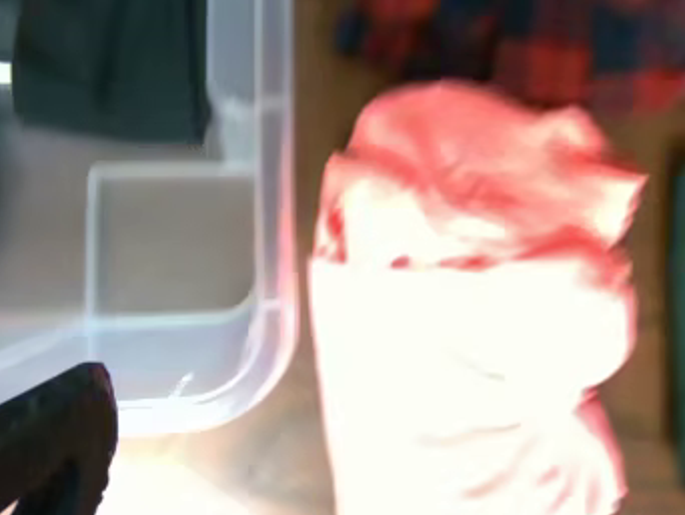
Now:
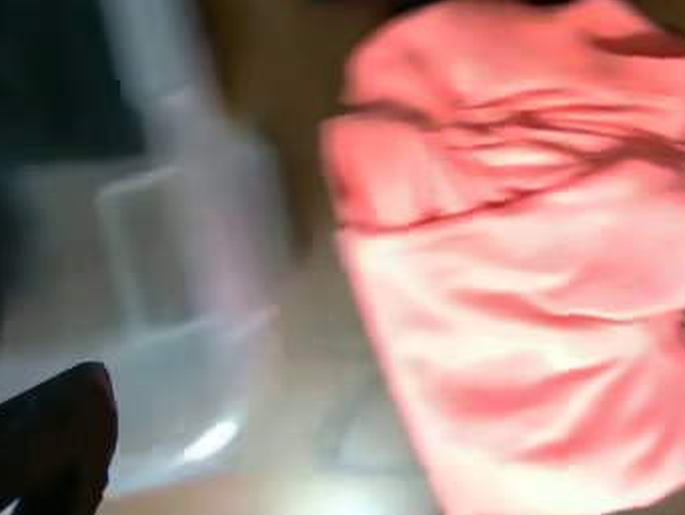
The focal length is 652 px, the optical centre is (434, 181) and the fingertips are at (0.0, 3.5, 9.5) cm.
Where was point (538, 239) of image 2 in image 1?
[483, 300]
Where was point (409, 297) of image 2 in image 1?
[363, 330]
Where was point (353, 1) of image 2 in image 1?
[375, 63]
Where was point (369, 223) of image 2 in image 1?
[347, 256]
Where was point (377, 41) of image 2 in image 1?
[388, 101]
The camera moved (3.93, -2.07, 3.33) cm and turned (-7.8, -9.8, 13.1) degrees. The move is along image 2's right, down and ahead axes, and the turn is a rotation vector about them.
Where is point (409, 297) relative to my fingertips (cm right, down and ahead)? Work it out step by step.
Match in image 1: (363, 330)
Lens distortion: small
With the camera's turn undone = (363, 330) rotated by (7.8, 9.8, -13.1) degrees = (499, 239)
Shift in x = 499 - 409 = 90 px
Pixels from centre = 499 - 434 = 65 px
Depth = (focal length * move right - pixels from centre * move ahead) / shift = (652 * 3.93 - 65 * 3.33) / 90 = (2562.36 - 216.45) / 90 = 2345.91 / 90 = 26.1 cm
Right of the camera = (x - centre x) * depth / focal length = (409 - 434) * 26.1 / 652 = -1.0 cm
Down from the camera = (y - centre y) * depth / focal length = (297 - 181) * 26.1 / 652 = 4.6 cm
From the fingertips = (right, down, depth) - fingertips = (-1.0, 4.6, 26.1) - (0.0, 3.5, 9.5) = (-1.0, 1.1, 16.6) cm
Between the fingers? no
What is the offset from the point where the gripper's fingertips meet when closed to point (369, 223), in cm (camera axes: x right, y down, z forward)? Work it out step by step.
Match in image 1: (347, 256)
Lens distortion: small
With the camera's turn undone = (347, 256) rotated by (7.8, 9.8, -13.1) degrees = (467, 172)
Shift in x = 467 - 369 = 98 px
Pixels from centre = 467 - 434 = 33 px
Depth = (focal length * move right - pixels from centre * move ahead) / shift = (652 * 3.93 - 33 * 3.33) / 98 = (2562.36 - 109.89) / 98 = 2452.47 / 98 = 25.0 cm
Right of the camera = (x - centre x) * depth / focal length = (369 - 434) * 25.0 / 652 = -2.5 cm
Down from the camera = (y - centre y) * depth / focal length = (223 - 181) * 25.0 / 652 = 1.6 cm
From the fingertips = (right, down, depth) - fingertips = (-2.5, 1.6, 25.0) - (0.0, 3.5, 9.5) = (-2.5, -1.9, 15.5) cm
Between the fingers? no
